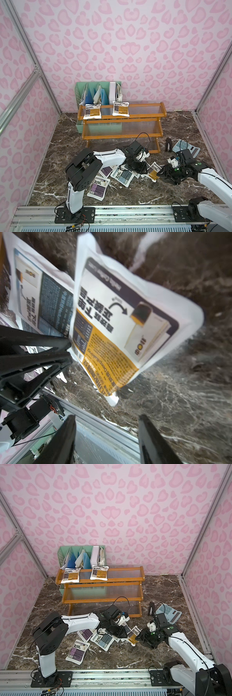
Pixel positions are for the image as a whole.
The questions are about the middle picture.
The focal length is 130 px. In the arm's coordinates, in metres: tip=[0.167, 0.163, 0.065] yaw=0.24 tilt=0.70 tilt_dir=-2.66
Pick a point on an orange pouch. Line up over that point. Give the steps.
Orange pouch: at (114, 316)
Going straight down, the gripper lands at: (143, 374)
Error right in the picture ≈ -0.023 m
Error up in the picture ≈ 0.058 m
Picture right, in the arm's axes = (cos(yaw), sin(yaw)) = (cos(0.24), sin(0.24)) = (0.971, 0.238)
Picture up, in the arm's axes = (-sin(yaw), cos(yaw)) = (-0.238, 0.971)
Move = error right × picture right + error up × picture up = -0.023 × (0.971, 0.238) + 0.058 × (-0.238, 0.971) = (-0.036, 0.051) m
Target = tip + move = (0.167, 0.163) + (-0.036, 0.051) = (0.131, 0.214) m
Distance to move = √((-0.036)² + 0.051²) = 0.062 m
Lined up before moving (within 0.02 m)? 0.062 ≥ 0.02, so no
